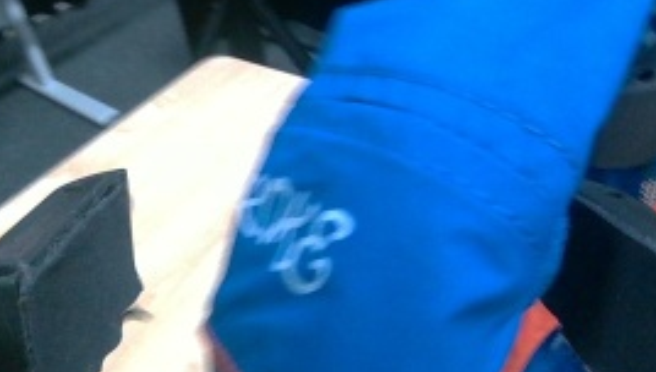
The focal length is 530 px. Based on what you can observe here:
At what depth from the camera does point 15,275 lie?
6.9 centimetres

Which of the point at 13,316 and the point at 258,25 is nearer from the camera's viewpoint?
the point at 13,316

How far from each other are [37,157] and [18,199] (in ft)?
3.843

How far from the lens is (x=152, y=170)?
18.81 inches

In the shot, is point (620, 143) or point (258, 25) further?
point (258, 25)

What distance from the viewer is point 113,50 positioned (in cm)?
189.0

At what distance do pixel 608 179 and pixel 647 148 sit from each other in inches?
0.45

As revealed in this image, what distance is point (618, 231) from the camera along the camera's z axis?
8.6 centimetres

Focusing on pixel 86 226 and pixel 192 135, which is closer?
pixel 86 226

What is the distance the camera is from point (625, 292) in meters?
0.085

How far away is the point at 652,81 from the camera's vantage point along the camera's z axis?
8.6 centimetres

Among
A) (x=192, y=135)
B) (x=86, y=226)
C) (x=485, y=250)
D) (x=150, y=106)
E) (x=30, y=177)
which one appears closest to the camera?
(x=485, y=250)

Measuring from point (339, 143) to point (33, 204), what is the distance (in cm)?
46.8

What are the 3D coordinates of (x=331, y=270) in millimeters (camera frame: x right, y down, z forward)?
(0, 9, 57)

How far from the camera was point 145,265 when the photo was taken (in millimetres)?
397

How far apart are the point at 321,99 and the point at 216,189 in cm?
40.1

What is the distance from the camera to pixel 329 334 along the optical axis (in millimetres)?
56

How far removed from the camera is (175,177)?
1.539 feet

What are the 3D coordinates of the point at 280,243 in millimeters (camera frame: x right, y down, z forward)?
(-6, 7, 60)

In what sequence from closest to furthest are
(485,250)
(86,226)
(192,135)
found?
(485,250)
(86,226)
(192,135)

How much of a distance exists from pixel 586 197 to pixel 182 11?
5.083ft

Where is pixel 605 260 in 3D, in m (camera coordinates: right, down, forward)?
(0.044, 0.012, 0.089)
